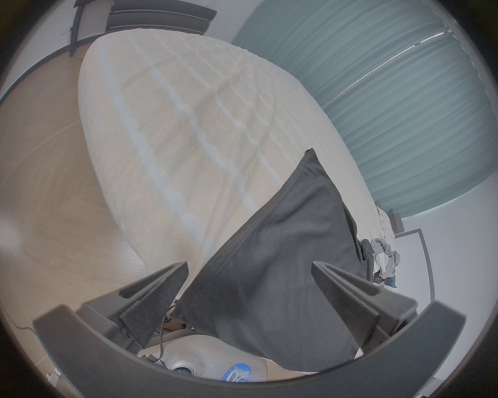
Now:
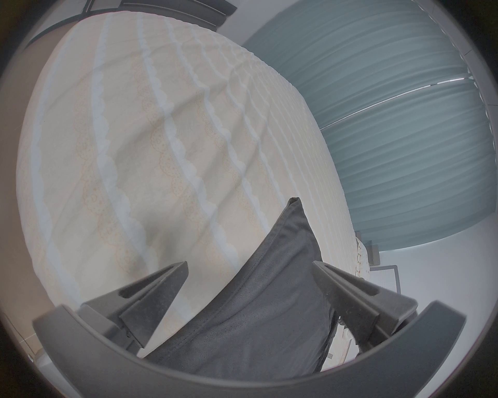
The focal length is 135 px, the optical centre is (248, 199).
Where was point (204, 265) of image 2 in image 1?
[258, 177]
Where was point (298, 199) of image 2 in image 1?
[312, 149]
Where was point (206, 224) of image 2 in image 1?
[254, 153]
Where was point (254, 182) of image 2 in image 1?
[277, 135]
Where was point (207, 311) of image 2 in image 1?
[266, 209]
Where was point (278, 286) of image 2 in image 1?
[312, 210]
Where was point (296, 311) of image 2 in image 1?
[331, 240]
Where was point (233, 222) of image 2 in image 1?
[270, 156]
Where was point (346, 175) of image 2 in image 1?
[355, 147]
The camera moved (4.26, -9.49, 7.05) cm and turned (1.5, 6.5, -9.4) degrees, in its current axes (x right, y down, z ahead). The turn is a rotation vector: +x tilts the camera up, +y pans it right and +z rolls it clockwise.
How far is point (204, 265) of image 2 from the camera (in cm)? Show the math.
Same point in image 1: (258, 177)
Lens distortion: too large to triangulate
Depth by eye ≈ 12.9 cm
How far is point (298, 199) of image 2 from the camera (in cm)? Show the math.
Same point in image 1: (312, 149)
Lens distortion: too large to triangulate
Depth by eye ≈ 28.7 cm
